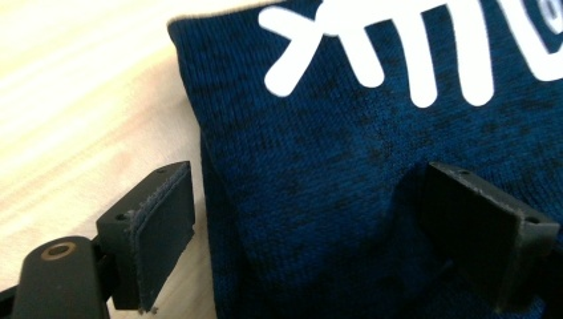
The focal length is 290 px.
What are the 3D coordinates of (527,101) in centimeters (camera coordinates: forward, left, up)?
(10.9, -9.4, 2.2)

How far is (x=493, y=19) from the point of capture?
120 millimetres

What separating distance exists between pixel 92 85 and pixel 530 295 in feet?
0.52

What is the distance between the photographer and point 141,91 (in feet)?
0.41

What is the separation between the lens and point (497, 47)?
0.382 feet

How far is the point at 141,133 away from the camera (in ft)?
0.39

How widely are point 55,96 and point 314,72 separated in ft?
0.34

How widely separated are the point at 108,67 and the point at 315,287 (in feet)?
0.40

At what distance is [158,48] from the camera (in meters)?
0.13

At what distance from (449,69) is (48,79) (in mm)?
161

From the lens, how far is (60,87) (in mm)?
118

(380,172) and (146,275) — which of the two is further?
(380,172)

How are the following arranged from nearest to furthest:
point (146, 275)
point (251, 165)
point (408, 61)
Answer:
1. point (146, 275)
2. point (251, 165)
3. point (408, 61)

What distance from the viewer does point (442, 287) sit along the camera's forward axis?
0.09m

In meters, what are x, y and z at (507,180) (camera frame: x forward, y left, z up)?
(0.098, -0.078, -0.007)

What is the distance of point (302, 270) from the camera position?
0.08 meters

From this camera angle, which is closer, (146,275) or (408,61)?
(146,275)

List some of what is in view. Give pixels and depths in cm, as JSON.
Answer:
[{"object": "garment", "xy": [345, 133], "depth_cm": 9.4}]
